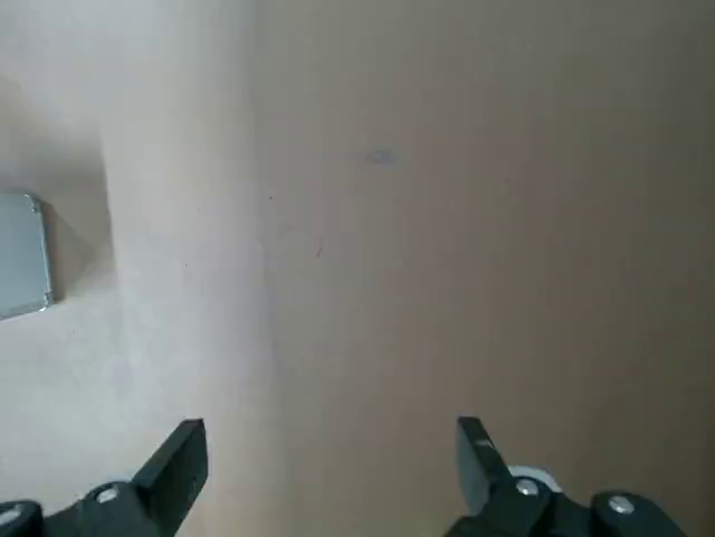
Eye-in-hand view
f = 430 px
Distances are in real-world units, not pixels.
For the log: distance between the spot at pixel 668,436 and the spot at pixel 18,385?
Roughly 38.3 in
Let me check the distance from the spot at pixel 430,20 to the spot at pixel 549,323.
Roughly 17.7 in
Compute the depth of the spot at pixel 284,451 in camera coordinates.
Roughly 25.6 in
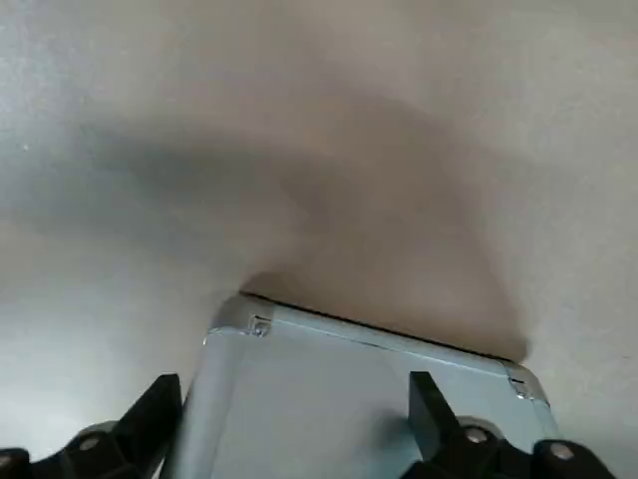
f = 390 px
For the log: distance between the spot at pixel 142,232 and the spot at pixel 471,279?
Roughly 5.4 in
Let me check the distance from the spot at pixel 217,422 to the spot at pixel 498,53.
Roughly 5.5 in
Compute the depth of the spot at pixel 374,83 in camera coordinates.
Roughly 4.5 in
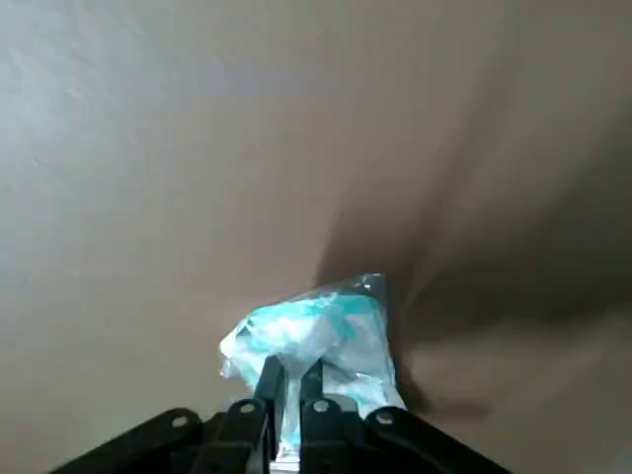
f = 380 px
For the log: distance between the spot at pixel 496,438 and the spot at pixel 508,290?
Roughly 4.4 in
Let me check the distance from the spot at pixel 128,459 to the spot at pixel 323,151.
Roughly 3.5 in
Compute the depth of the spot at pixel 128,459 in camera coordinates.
Roughly 3.4 in
